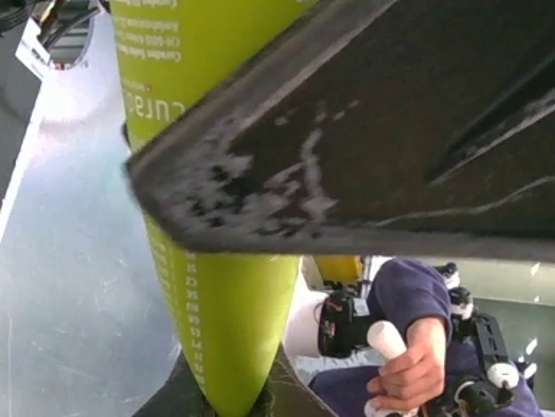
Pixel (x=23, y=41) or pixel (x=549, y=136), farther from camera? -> pixel (x=23, y=41)
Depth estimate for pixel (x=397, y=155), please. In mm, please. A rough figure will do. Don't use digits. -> seventy-three millimetres
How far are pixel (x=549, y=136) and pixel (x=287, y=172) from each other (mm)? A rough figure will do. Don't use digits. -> thirty-two millimetres
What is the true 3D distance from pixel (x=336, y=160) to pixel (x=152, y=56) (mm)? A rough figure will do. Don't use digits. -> twenty-six millimetres
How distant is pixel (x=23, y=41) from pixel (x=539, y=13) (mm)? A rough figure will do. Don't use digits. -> three hundred eighty millimetres
